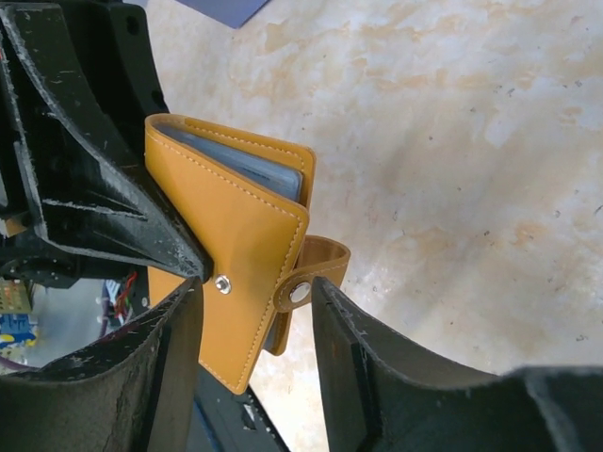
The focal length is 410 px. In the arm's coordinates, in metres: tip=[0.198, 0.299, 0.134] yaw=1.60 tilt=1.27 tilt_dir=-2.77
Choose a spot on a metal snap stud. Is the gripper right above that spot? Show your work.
Metal snap stud: at (300, 292)
Going straight down, the gripper lands at: (275, 286)
Offset right in the image: about 0.004 m
Offset up in the image: about -0.001 m
Image right, in the arm's axes = (cos(yaw), sin(yaw)) = (cos(1.60), sin(1.60)) = (-0.029, 1.000)
Image up, in the arm's axes = (-sin(yaw), cos(yaw)) = (-1.000, -0.029)
Move = offset right * image right + offset up * image up = 0.004 * (-0.029, 1.000) + (-0.001) * (-1.000, -0.029) = (0.001, 0.004) m
Target = tip + move = (0.198, 0.299) + (0.001, 0.004) = (0.199, 0.303) m
Length of the move = sqrt(0.001^2 + 0.004^2) = 0.004 m
Lined up (within 0.02 m)? 0.004 < 0.02, so yes
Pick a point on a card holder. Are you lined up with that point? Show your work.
Card holder: at (234, 174)
Going straight down, the gripper lands at: (275, 286)
Offset right in the image: about 0.005 m, after correcting for the viewing angle (in raw pixels, the point is left of the landing spot)
Offset up in the image: about 0.037 m
Image right, in the arm's axes = (cos(yaw), sin(yaw)) = (cos(1.60), sin(1.60)) = (-0.029, 1.000)
Image up, in the arm's axes = (-sin(yaw), cos(yaw)) = (-1.000, -0.029)
Move = offset right * image right + offset up * image up = 0.005 * (-0.029, 1.000) + 0.037 * (-1.000, -0.029) = (-0.037, 0.004) m
Target = tip + move = (0.198, 0.299) + (-0.037, 0.004) = (0.161, 0.303) m
Length of the move = sqrt((-0.037)^2 + 0.004^2) = 0.037 m
Lined up (within 0.02 m)? 0.037 >= 0.02, so no
